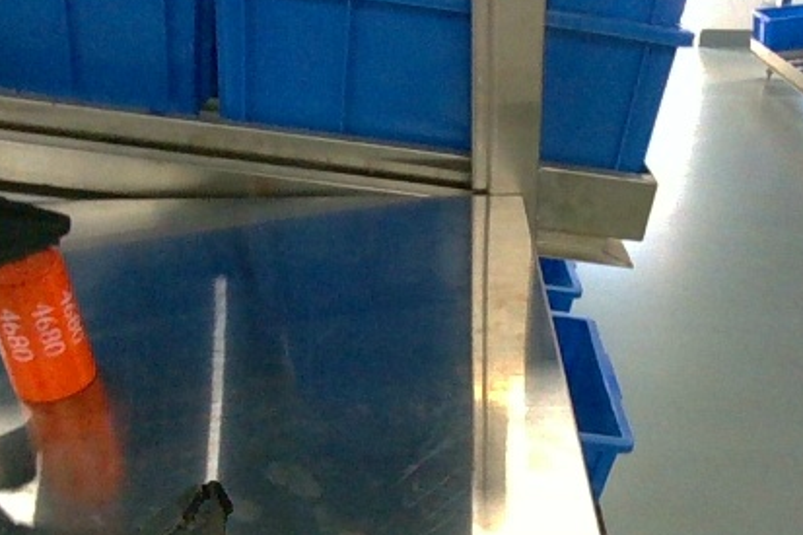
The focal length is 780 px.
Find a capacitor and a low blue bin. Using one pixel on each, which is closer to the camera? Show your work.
Capacitor: at (43, 343), depth ~ 45.4 cm
Low blue bin: at (599, 393), depth ~ 121.4 cm
Comparison: 45.4 < 121.4
Closer: capacitor
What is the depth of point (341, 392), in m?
0.486
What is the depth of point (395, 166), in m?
0.799
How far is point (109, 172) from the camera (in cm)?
76.2
